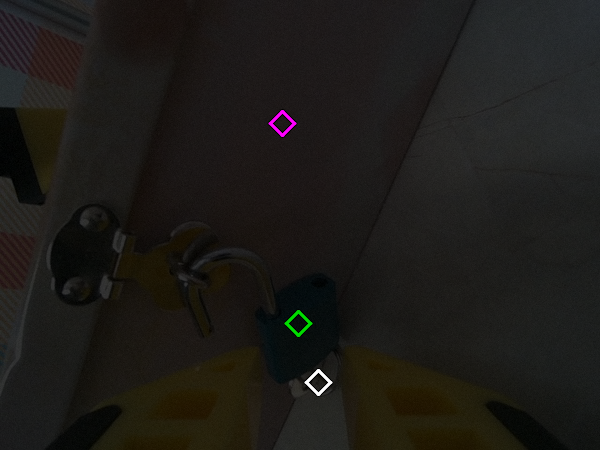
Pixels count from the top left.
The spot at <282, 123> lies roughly 2.4 in from the fingertips.
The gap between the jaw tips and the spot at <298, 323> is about 0.5 in.
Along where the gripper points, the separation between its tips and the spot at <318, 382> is 0.8 in.
